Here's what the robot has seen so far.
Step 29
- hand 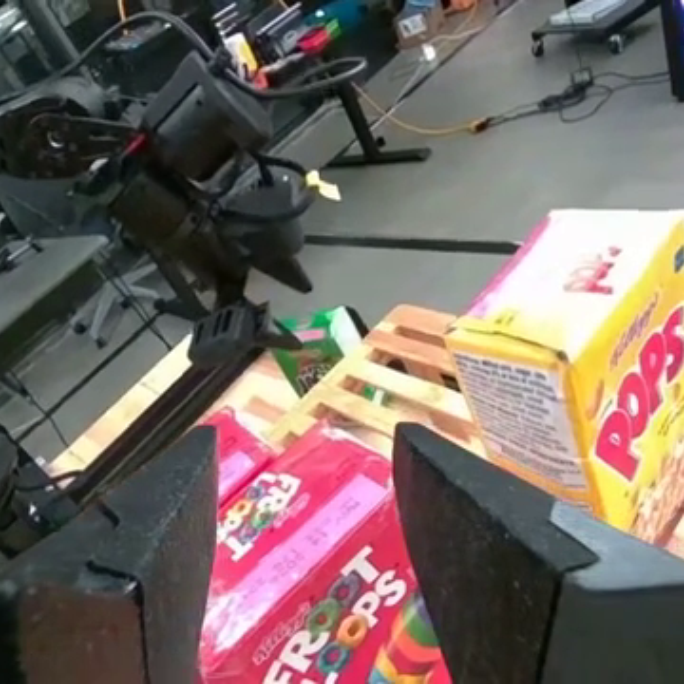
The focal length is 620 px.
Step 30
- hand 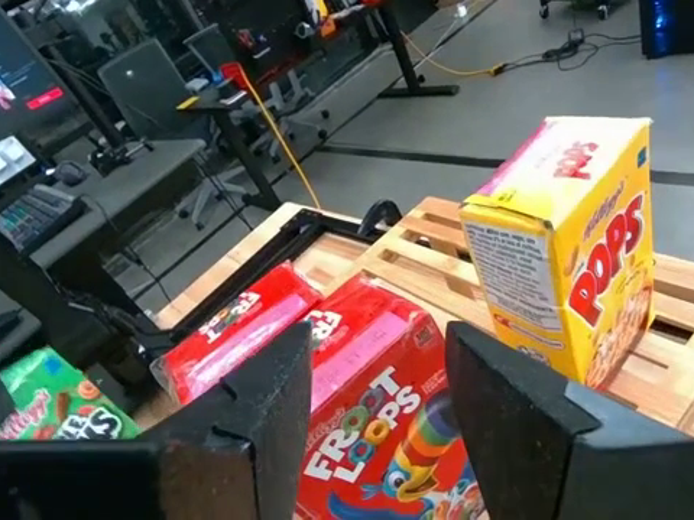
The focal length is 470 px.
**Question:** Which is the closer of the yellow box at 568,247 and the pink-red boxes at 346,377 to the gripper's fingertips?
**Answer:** pink-red boxes

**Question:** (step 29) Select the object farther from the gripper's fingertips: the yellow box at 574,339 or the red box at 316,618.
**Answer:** yellow box

